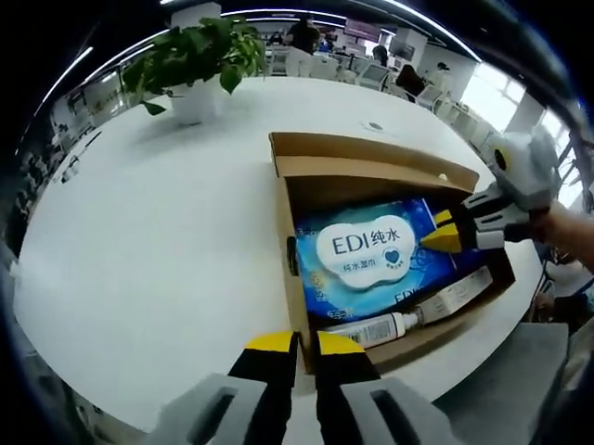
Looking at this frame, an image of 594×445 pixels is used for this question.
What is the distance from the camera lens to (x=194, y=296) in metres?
0.184

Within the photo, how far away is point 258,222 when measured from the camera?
243 millimetres

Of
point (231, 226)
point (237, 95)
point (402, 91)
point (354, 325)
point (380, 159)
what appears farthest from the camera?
point (402, 91)

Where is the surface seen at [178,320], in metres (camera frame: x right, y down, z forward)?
(-0.139, 0.085, 0.167)

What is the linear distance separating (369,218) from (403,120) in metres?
0.613

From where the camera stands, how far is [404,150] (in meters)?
0.314

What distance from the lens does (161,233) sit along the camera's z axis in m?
0.216

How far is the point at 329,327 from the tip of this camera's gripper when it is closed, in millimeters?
52

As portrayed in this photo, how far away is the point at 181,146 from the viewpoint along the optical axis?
12.59 inches

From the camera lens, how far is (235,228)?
0.234m

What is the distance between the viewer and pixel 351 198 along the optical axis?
200 mm

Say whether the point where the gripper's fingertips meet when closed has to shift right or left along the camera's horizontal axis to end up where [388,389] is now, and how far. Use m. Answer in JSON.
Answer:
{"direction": "right", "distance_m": 0.031}

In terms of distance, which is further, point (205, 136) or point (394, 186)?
point (205, 136)

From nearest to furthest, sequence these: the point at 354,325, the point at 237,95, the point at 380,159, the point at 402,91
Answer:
the point at 354,325
the point at 380,159
the point at 237,95
the point at 402,91

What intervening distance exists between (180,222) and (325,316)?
0.221 metres

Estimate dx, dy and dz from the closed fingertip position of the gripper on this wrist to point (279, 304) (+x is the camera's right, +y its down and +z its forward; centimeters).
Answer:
(-2.5, 1.5, 7.0)

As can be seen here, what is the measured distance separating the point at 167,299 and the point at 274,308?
0.126 meters

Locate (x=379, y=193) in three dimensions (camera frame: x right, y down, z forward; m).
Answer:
(0.079, -0.053, 0.198)

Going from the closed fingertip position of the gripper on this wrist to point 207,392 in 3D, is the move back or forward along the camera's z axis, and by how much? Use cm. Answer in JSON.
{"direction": "back", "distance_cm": 8.1}

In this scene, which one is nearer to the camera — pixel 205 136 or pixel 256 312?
pixel 256 312

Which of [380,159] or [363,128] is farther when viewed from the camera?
[363,128]

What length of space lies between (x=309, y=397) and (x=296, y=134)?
34.4 cm

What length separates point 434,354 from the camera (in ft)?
0.579

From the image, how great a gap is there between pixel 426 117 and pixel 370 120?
1.758 feet

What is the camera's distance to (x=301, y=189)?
0.580 feet

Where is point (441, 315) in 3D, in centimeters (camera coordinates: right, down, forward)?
(13.5, 7.4, 15.1)

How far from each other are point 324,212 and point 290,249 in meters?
0.095
